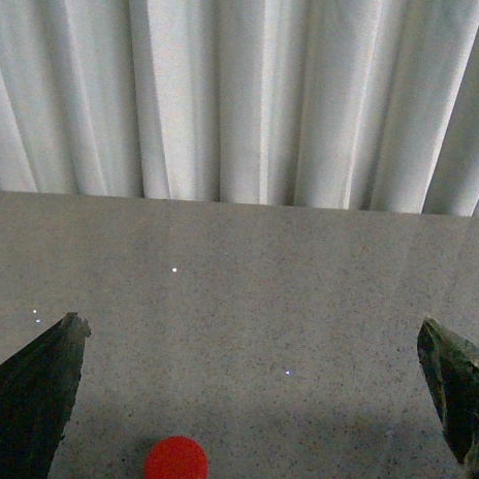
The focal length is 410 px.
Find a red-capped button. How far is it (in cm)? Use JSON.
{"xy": [177, 460], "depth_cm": 24.3}
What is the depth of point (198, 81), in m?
0.617
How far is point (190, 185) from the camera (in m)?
0.712
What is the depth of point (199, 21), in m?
0.567
